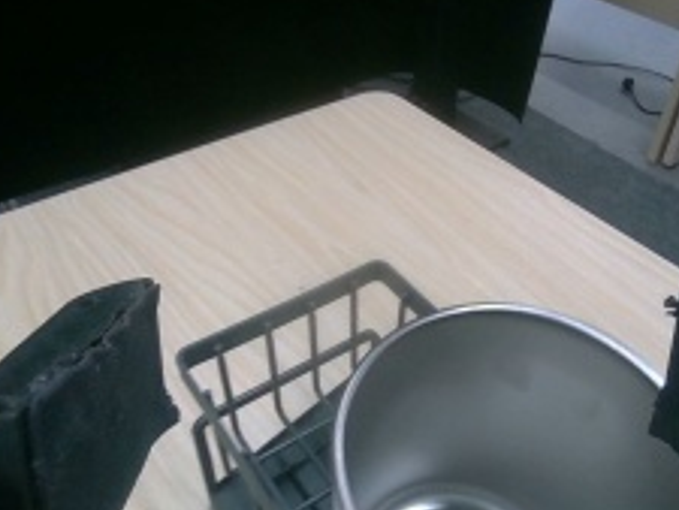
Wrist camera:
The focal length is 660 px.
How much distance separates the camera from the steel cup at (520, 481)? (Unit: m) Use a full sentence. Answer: By my estimate, the steel cup at (520, 481) is 0.211m from the camera.
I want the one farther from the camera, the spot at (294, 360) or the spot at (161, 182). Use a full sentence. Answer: Of the spot at (294, 360) and the spot at (161, 182), the camera is farther from the spot at (161, 182).
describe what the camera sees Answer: A round metal container and a dark wire rack sit on a light wood-grain tabletop, with dark gripper fingers at the left and right edges and a black area behind.
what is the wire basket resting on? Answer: It's on the light wood-grain table.
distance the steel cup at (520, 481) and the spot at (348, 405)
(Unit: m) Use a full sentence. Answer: The steel cup at (520, 481) and the spot at (348, 405) sit about 0.091m from each other.
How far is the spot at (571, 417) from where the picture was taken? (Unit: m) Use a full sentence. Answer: The spot at (571, 417) has a depth from the camera of 0.187m.
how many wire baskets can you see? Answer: Just one
